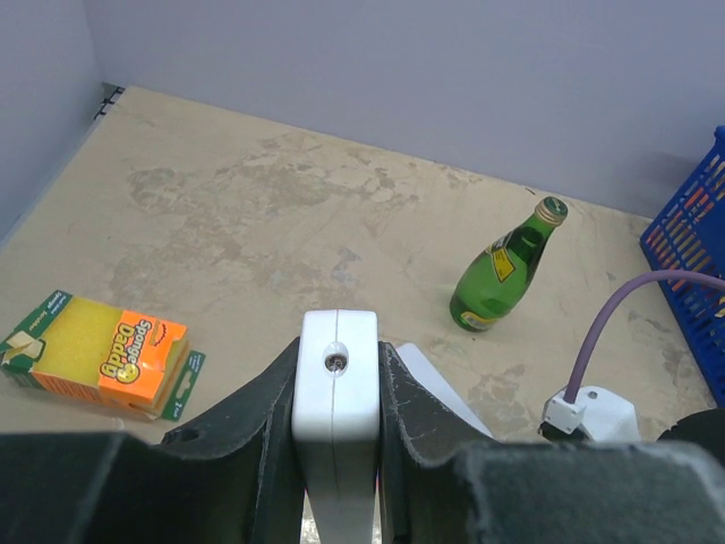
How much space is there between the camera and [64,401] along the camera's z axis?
0.368 metres

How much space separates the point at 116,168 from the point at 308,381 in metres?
0.559

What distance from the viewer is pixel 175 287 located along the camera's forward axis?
46.4 centimetres

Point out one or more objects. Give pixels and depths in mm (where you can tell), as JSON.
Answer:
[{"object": "green glass bottle", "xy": [504, 266]}, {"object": "white remote control", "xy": [335, 391], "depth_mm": 98}]

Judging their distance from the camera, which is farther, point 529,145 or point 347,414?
point 529,145

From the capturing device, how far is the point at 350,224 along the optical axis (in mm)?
591

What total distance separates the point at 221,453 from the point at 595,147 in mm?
789

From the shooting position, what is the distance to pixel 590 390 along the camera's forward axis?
0.310m

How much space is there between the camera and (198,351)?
427mm

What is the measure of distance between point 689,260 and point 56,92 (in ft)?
2.925

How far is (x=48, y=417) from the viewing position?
35.8cm

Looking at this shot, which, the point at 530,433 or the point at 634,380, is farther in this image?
the point at 634,380

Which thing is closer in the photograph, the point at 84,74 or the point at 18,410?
the point at 18,410

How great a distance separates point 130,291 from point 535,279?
0.511 meters

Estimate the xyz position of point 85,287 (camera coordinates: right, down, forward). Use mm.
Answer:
(-284, 12, 437)

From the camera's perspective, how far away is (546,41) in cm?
58.1

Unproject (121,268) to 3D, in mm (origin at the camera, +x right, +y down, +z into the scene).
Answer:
(-260, -8, 460)

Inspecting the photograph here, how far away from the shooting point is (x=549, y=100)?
0.646 metres
